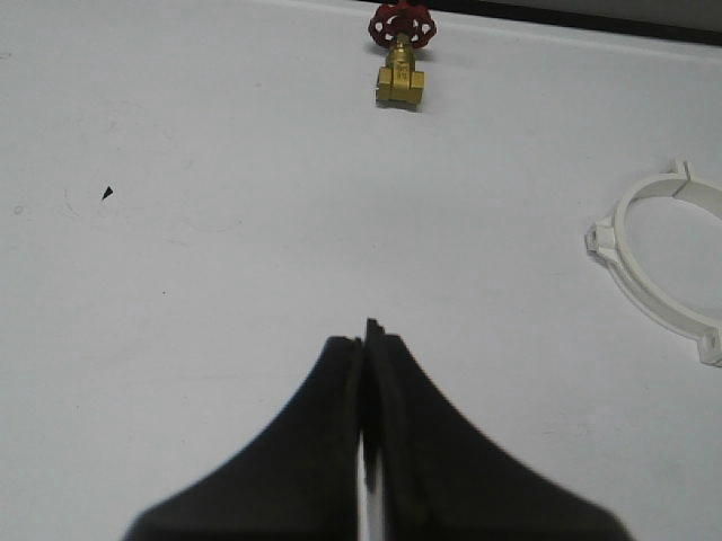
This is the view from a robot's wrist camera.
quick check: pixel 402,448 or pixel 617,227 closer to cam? pixel 402,448
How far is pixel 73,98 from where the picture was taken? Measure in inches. 15.6 inches
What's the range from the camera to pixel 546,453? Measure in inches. 12.1 inches
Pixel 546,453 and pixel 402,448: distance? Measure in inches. 10.4 inches
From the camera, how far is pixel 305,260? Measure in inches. 13.8 inches
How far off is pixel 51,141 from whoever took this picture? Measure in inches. 14.8 inches
